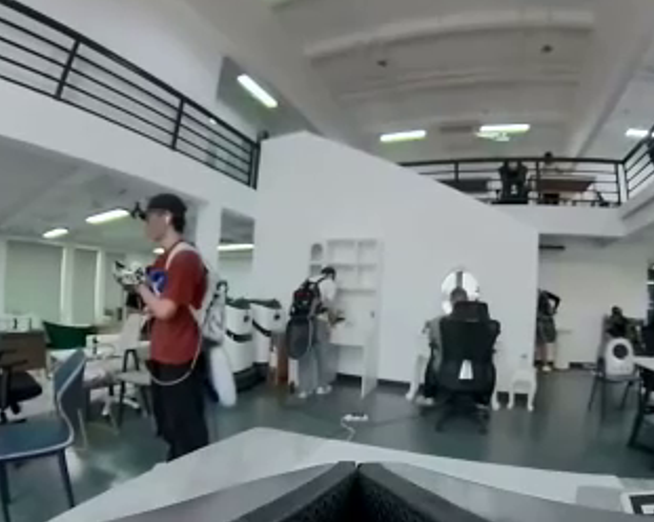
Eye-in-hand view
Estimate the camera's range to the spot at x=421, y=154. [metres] 8.09
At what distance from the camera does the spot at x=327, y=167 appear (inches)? 177
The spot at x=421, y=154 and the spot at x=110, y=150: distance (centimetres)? 713
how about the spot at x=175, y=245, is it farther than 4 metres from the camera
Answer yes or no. No
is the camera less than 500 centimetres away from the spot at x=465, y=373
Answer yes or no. Yes
